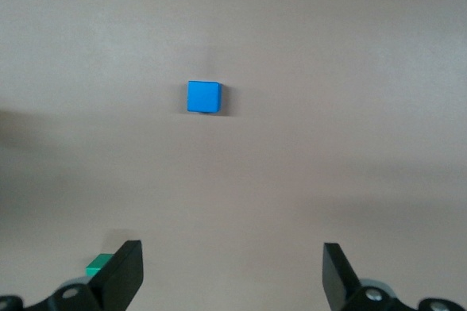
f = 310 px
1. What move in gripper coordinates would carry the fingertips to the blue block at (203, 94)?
left 6.9 cm, then up 9.2 cm, then forward 33.9 cm
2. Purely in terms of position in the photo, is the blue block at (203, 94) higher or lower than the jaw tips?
higher
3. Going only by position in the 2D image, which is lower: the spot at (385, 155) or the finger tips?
the finger tips
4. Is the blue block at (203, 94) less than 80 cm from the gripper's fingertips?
yes
